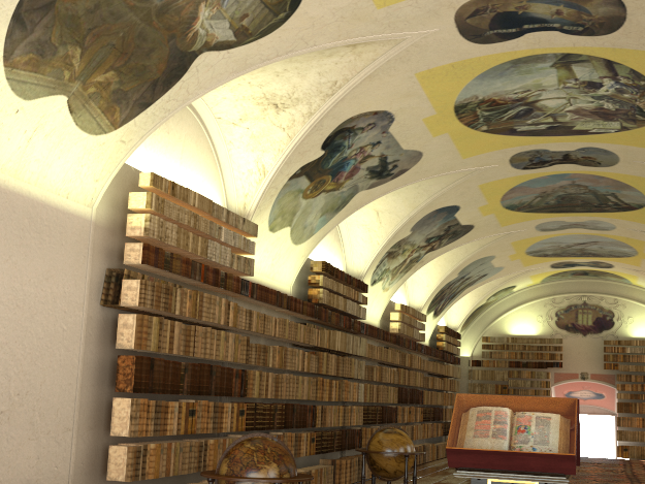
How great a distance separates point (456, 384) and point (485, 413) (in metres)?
28.2

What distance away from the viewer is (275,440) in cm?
1049

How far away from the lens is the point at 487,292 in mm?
37426

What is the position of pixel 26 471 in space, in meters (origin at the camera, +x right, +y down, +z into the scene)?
(-3.41, 2.64, 10.58)

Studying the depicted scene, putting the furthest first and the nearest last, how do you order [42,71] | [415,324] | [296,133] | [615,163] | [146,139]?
[415,324] → [615,163] → [296,133] → [146,139] → [42,71]

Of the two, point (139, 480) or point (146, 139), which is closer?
point (139, 480)

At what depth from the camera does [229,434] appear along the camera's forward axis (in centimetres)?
1555

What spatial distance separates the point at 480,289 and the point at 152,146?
25.5 metres

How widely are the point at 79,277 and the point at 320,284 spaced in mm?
8611

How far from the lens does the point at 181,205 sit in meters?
13.6

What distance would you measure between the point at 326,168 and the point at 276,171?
1588 millimetres

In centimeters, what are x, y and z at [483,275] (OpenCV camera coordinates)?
(593, 122, 3352)

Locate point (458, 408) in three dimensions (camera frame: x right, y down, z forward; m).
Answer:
(1.42, 1.73, 9.47)

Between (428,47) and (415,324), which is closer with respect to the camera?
(428,47)

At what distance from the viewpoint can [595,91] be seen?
53.1 feet

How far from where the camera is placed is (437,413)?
32763 millimetres

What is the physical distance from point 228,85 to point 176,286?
131 inches

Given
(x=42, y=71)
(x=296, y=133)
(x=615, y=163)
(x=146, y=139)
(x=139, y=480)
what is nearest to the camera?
(x=42, y=71)

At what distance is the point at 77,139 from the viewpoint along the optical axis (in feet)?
36.8

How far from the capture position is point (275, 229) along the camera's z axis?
17.5 metres

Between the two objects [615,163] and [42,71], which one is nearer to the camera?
[42,71]

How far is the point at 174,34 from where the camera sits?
36.9ft

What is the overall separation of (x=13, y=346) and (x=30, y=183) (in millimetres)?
1892
